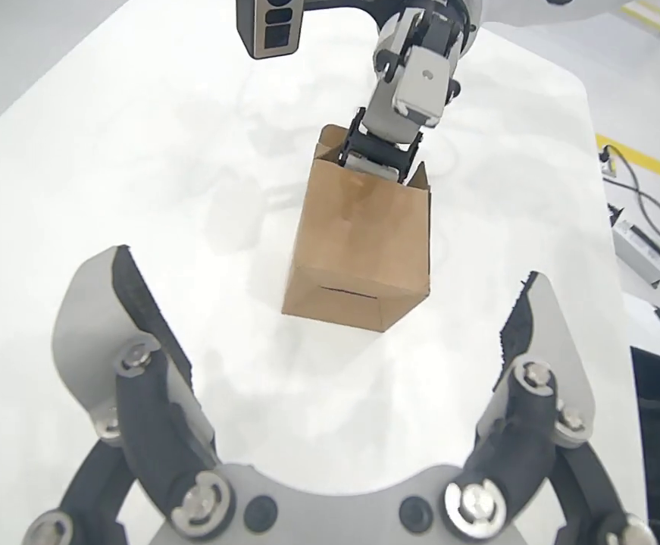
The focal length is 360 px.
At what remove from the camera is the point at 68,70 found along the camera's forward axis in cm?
31.5

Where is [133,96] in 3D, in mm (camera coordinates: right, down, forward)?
(-176, -157, 319)

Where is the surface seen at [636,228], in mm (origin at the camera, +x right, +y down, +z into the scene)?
(1099, -156, 1218)

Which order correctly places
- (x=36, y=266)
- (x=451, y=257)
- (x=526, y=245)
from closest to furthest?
1. (x=36, y=266)
2. (x=451, y=257)
3. (x=526, y=245)

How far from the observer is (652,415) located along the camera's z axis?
0.614 meters

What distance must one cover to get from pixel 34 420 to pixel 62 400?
1.7 cm

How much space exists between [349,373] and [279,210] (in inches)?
5.60

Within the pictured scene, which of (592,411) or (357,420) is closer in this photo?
(592,411)

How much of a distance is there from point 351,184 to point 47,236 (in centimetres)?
21.4

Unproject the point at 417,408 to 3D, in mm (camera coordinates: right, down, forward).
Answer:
(62, 97, 259)

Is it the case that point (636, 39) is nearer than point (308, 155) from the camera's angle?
No

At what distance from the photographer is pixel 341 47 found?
41.8 cm

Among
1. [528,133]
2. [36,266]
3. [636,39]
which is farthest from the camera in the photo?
[636,39]

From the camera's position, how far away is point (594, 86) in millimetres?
1698

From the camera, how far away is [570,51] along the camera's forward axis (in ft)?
5.906

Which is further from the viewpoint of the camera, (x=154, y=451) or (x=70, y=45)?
(x=70, y=45)

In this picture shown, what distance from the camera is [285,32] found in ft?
0.711

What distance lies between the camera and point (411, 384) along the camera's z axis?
26.7cm

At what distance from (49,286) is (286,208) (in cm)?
17.4

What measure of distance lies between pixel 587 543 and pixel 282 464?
0.191 metres

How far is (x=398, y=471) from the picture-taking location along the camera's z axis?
0.238 metres

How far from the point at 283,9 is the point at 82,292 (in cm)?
19.9

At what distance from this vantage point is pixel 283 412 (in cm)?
23.8
